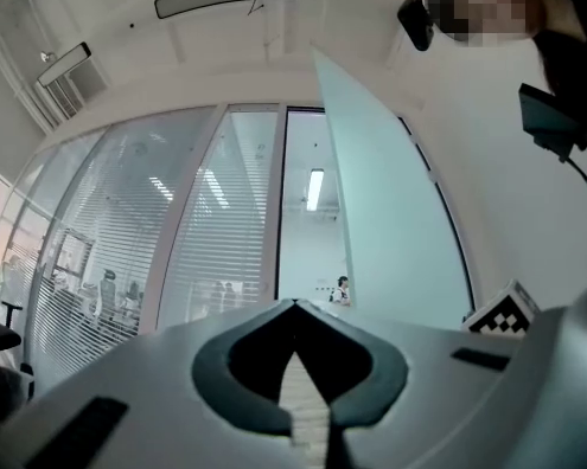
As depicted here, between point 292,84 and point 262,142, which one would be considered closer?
point 262,142

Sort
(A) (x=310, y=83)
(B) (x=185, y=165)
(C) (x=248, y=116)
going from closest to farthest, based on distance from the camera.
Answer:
(B) (x=185, y=165), (C) (x=248, y=116), (A) (x=310, y=83)

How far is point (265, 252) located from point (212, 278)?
223 millimetres

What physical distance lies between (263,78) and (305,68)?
50.6cm

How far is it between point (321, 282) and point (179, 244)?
3.168m

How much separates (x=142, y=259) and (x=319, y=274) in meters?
3.243

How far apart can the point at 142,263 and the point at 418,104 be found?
89.93 inches

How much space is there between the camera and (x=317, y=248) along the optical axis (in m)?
3.812

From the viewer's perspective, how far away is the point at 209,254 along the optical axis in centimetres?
68.2

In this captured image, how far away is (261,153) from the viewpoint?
88.0 centimetres

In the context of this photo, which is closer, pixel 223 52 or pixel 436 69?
pixel 436 69

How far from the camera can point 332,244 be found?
388.8 centimetres

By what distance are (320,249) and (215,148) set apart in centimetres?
319.9

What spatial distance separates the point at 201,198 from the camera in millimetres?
773

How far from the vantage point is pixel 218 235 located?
0.712m

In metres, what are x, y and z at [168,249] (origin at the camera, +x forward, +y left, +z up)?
(0.678, 0.525, -0.073)

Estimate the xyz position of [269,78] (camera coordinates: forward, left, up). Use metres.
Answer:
(1.234, 0.224, 1.377)

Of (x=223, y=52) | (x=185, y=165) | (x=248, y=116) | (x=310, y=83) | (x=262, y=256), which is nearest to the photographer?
(x=262, y=256)

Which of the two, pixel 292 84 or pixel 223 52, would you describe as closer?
pixel 292 84

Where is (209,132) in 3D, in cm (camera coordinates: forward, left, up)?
(94.2, 53.1, 62.5)

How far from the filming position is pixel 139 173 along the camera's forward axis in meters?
0.830

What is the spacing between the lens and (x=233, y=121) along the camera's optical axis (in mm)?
992

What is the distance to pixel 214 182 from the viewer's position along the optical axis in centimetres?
80.7
